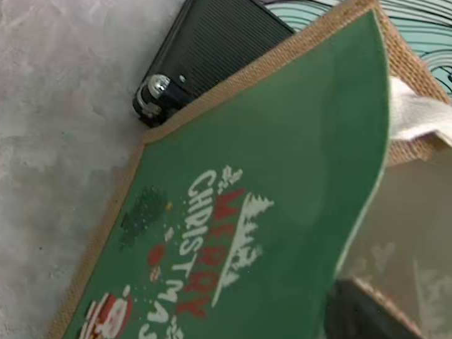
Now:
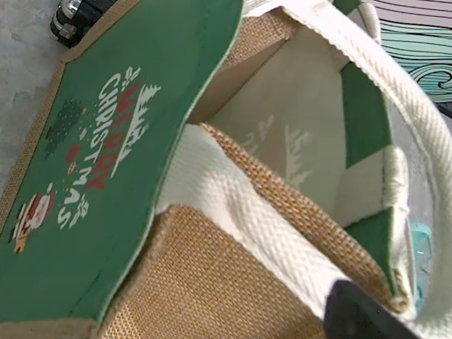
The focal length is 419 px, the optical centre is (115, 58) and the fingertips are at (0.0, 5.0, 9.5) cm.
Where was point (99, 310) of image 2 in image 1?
out of view
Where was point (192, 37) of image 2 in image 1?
[316, 150]
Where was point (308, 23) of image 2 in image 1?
out of view
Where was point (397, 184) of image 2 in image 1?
out of view
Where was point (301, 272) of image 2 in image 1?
out of view
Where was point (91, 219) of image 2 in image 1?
out of view
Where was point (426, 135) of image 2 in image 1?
out of view
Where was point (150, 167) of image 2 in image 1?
[289, 329]
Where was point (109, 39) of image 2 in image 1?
[200, 127]
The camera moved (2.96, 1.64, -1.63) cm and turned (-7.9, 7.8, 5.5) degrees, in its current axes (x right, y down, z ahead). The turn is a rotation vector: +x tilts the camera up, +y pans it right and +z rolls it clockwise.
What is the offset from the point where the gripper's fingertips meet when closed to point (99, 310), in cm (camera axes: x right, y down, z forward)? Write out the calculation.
Same point in image 1: out of view, so can't triangulate
Depth: about 14.3 cm
Right of the camera: about -0.5 cm
Down from the camera: about 8.0 cm
From the fingertips = (right, down, depth) - fingertips = (-0.5, 8.0, 14.3) - (0.0, 5.0, 9.5) = (-0.5, 3.0, 4.8) cm
Between the fingers? no
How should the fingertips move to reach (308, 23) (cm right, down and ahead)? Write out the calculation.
Same point in image 1: out of view, so can't triangulate
Depth: about 22.3 cm
Right of the camera = (x - centre x) * depth / focal length = (308 - 115) * 22.3 / 419 = 10.3 cm
Down from the camera = (y - centre y) * depth / focal length = (23 - 58) * 22.3 / 419 = -1.9 cm
From the fingertips = (right, down, depth) - fingertips = (10.3, -1.9, 22.3) - (0.0, 5.0, 9.5) = (10.3, -6.9, 12.8) cm
Between the fingers? no
